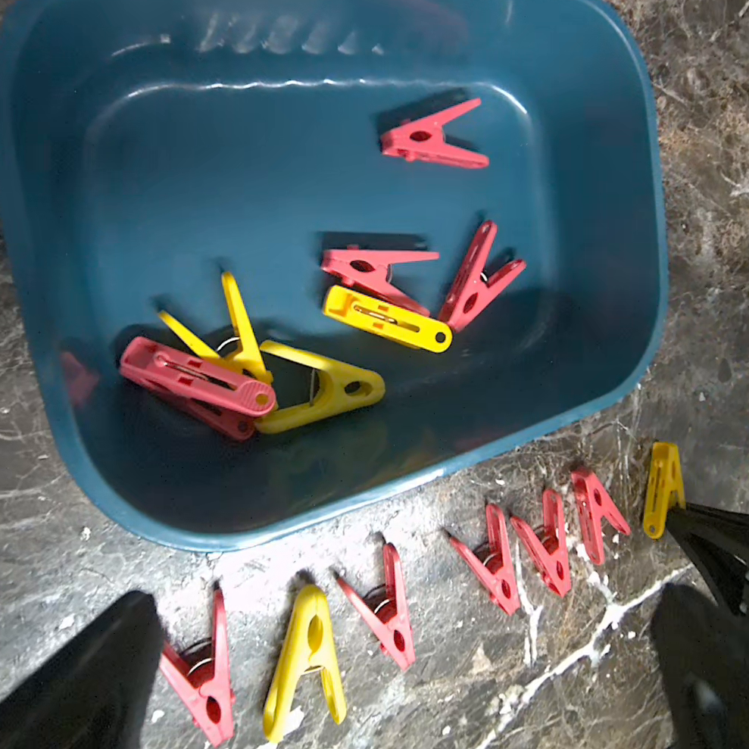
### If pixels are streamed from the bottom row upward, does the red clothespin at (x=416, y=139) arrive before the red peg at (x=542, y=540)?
no

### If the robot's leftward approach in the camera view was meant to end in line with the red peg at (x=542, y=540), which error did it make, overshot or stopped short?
overshot

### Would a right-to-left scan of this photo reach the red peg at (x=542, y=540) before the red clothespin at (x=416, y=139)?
yes

